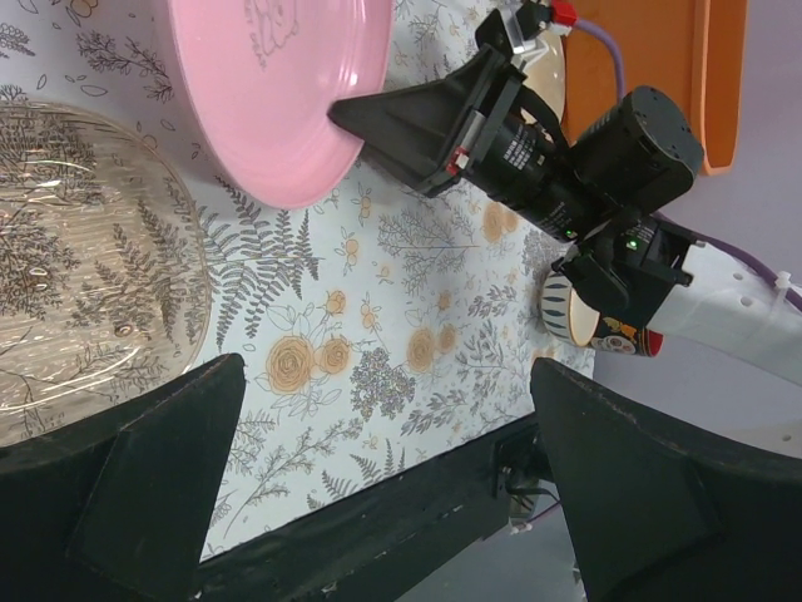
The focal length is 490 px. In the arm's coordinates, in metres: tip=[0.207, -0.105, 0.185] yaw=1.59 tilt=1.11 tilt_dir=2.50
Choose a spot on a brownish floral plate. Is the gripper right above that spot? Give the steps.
Brownish floral plate: at (107, 295)
Going straight down, the gripper lands at: (138, 321)
Gap right in the image ≈ -0.016 m
Gap up in the image ≈ 0.014 m
Image right, in the arm's axes = (cos(yaw), sin(yaw)) = (cos(1.59), sin(1.59)) = (-0.019, 1.000)
Image up, in the arm's axes = (-sin(yaw), cos(yaw)) = (-1.000, -0.019)
Move = gap right * image right + gap up * image up = -0.016 * (-0.019, 1.000) + 0.014 * (-1.000, -0.019) = (-0.014, -0.016) m
Target = tip + move = (0.207, -0.105) + (-0.014, -0.016) = (0.193, -0.121) m
Distance to move = sqrt((-0.014)^2 + (-0.016)^2) = 0.021 m
Lined up (within 0.02 m)? 0.021 >= 0.02, so no
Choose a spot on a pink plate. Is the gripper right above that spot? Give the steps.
Pink plate: at (263, 65)
Going straight down, the gripper lands at: (138, 321)
Gap right in the image ≈ 0.051 m
Gap up in the image ≈ 0.134 m
Image right, in the arm's axes = (cos(yaw), sin(yaw)) = (cos(1.59), sin(1.59)) = (-0.019, 1.000)
Image up, in the arm's axes = (-sin(yaw), cos(yaw)) = (-1.000, -0.019)
Move = gap right * image right + gap up * image up = 0.051 * (-0.019, 1.000) + 0.134 * (-1.000, -0.019) = (-0.135, 0.048) m
Target = tip + move = (0.207, -0.105) + (-0.135, 0.048) = (0.072, -0.057) m
Distance to move = sqrt((-0.135)^2 + 0.048^2) = 0.143 m
Lined up (within 0.02 m)? 0.143 >= 0.02, so no
